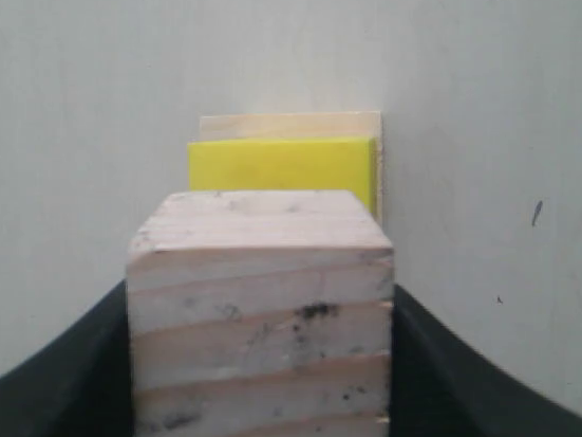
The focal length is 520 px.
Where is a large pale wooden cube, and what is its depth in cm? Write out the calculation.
Pixel: (259, 289)
Edge pixels: (130, 324), (390, 324)
Apparent span = 390 - 130 = 260 px
Real span ~ 4.5 cm
Depth = focal length * real span / apparent span = 520 * 4.5 / 260 = 9.0 cm
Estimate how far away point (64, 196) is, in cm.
34.3
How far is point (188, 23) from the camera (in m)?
0.313
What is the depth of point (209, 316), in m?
0.090
